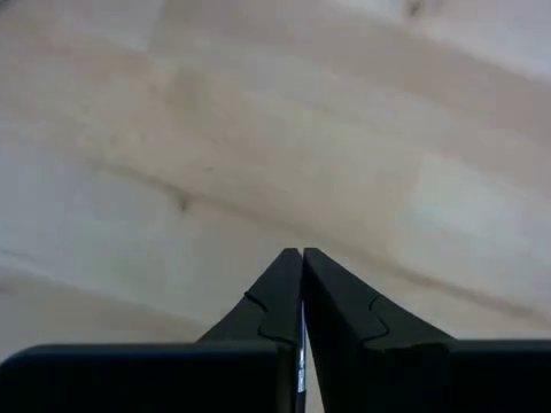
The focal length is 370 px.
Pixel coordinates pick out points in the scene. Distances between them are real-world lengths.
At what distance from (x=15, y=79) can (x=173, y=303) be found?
10.1cm

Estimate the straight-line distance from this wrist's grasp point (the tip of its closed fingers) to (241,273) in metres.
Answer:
0.041

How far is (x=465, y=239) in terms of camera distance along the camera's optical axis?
0.493ft

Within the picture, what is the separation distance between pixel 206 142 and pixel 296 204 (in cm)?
4.2

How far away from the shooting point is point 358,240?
14.6 cm

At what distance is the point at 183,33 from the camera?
0.140 m

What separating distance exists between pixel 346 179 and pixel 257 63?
5.6 cm

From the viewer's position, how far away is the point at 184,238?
0.140 m

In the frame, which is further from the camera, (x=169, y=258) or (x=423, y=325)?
(x=169, y=258)

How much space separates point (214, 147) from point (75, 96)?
2.15 inches

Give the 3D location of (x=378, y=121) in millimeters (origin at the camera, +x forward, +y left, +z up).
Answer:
(147, -41, 34)

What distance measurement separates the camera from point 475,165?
151mm

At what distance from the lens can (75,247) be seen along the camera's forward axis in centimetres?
13.6

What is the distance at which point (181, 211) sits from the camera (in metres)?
0.140

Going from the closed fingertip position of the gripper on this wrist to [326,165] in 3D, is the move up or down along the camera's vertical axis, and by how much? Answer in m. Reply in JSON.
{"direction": "up", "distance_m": 0.033}

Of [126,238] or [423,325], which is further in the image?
[126,238]

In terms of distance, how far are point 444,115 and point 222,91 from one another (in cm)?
9.0

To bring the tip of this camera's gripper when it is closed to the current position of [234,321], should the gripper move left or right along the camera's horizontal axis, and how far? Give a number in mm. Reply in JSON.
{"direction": "left", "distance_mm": 17}

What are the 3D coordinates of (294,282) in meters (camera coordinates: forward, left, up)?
(0.081, -0.004, -0.017)

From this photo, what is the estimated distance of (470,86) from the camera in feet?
0.495

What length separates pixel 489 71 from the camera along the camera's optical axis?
0.497 feet

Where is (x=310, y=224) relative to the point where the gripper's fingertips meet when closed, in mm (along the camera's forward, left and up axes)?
(35, -3, 10)

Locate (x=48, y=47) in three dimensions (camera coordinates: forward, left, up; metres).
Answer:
(0.135, 0.084, 0.059)
